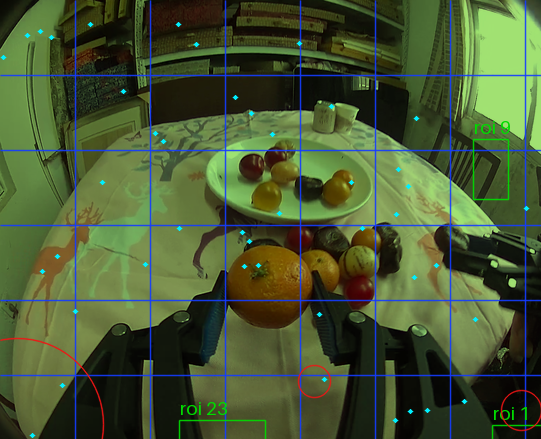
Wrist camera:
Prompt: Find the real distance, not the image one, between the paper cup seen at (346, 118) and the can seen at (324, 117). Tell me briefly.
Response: Close to 6.9 centimetres.

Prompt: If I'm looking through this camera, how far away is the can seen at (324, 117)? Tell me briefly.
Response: 55.0 centimetres from the camera.

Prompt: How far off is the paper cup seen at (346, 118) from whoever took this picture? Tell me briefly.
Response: Roughly 55.5 centimetres.

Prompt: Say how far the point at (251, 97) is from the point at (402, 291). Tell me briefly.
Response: ~129.2 centimetres

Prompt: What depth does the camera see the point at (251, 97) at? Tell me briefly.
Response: Close to 115.7 centimetres.

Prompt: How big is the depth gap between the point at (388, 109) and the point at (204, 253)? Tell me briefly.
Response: Approximately 105.1 centimetres.

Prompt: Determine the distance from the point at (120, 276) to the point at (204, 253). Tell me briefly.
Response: Approximately 10.4 centimetres.

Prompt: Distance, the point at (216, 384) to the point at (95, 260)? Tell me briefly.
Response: approx 20.7 centimetres

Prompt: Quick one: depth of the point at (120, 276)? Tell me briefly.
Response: Roughly 18.9 centimetres from the viewpoint.

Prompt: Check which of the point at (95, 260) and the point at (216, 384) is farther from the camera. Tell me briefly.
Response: The point at (95, 260) sits farther back.

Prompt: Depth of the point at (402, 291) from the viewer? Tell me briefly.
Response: The depth is 19.3 centimetres.

